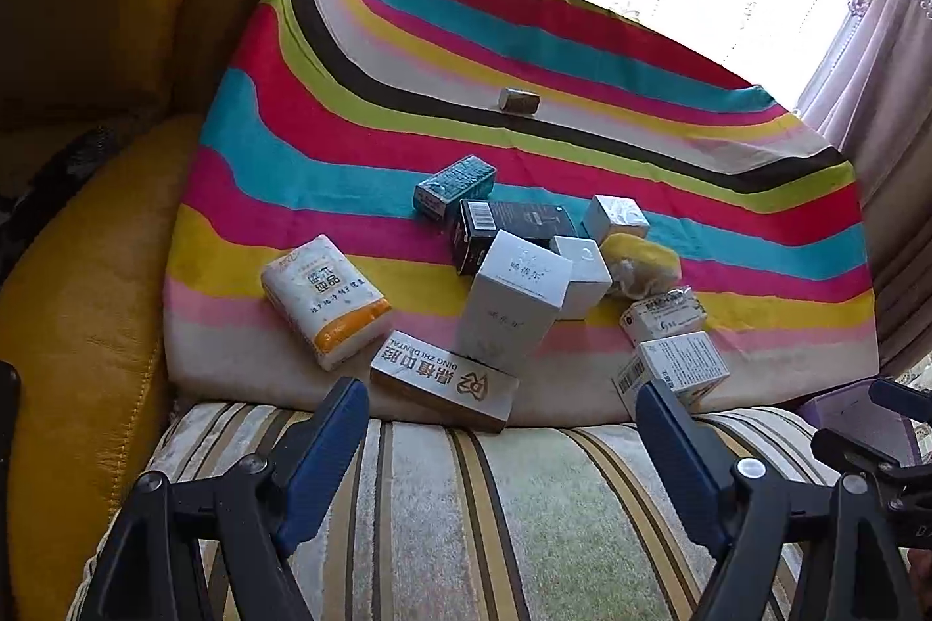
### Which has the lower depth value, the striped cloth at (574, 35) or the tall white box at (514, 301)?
tall white box

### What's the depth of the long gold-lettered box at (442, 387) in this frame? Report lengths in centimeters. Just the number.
20.8

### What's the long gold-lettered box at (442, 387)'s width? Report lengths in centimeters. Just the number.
3.3

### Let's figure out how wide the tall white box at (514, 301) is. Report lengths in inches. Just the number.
1.6

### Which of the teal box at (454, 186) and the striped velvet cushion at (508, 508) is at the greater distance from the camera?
teal box

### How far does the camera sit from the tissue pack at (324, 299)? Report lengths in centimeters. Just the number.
20.8

